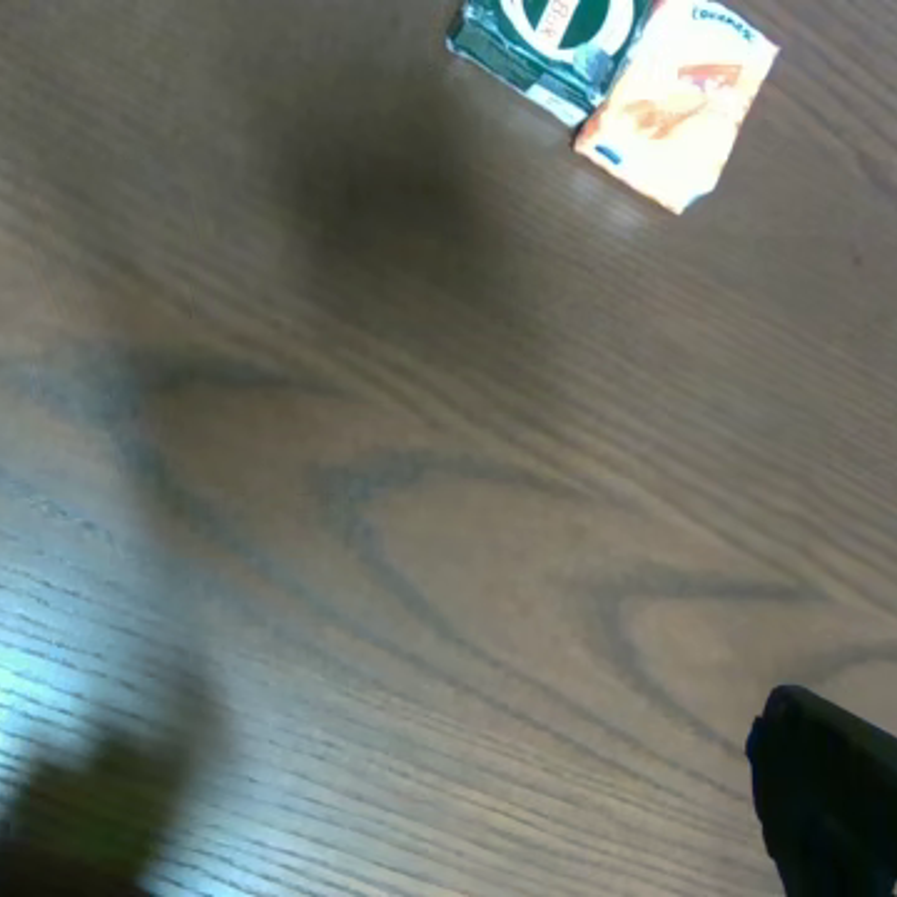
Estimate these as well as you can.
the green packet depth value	0.290m
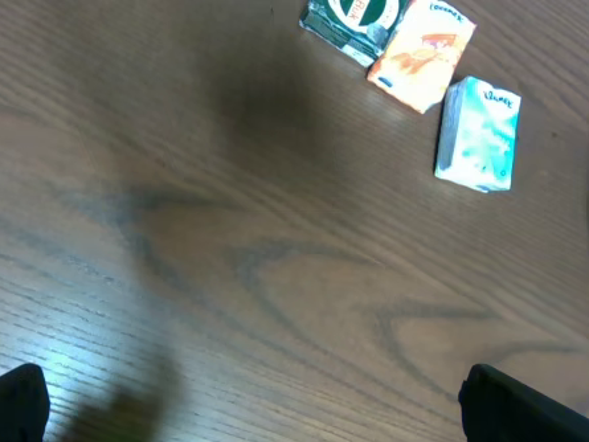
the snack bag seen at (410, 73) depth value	0.301m
